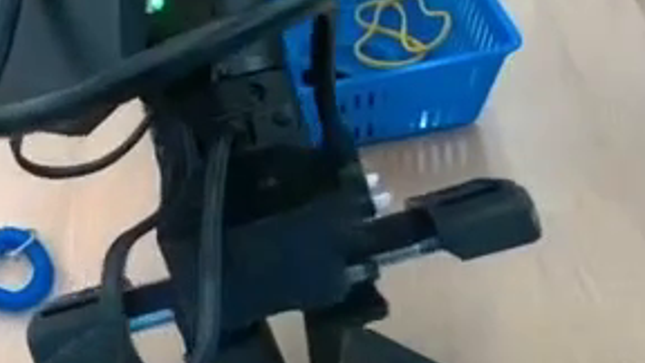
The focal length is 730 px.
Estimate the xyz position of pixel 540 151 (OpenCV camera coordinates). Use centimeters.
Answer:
(10.7, -1.4, 40.0)

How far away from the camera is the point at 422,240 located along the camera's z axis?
255mm

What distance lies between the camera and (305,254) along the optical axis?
0.691 ft

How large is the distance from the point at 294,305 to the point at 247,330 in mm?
36

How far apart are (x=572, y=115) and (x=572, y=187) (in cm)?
5.1

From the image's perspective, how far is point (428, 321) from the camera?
0.34m

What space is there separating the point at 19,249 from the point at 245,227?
221 millimetres

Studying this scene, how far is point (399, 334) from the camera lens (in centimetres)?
33.1

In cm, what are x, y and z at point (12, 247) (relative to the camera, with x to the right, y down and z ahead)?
(-17.0, 3.6, 37.7)

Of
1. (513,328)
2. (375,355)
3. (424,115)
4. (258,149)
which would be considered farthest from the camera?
(424,115)

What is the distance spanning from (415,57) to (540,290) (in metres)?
0.16

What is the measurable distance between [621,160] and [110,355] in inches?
13.75

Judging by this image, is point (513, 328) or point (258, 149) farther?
point (513, 328)

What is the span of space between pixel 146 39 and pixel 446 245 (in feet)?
0.40

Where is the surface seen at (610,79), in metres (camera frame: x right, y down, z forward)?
(0.149, -0.053, 0.433)

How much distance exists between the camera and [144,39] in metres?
0.18

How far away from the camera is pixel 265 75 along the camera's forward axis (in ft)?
0.79

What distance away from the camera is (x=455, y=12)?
0.43 metres

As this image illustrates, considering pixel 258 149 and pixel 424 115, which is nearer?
pixel 258 149

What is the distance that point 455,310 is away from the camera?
33.9 centimetres

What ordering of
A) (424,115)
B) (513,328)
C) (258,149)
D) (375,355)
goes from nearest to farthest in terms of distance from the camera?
(375,355)
(258,149)
(513,328)
(424,115)

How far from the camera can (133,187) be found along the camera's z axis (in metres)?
0.40
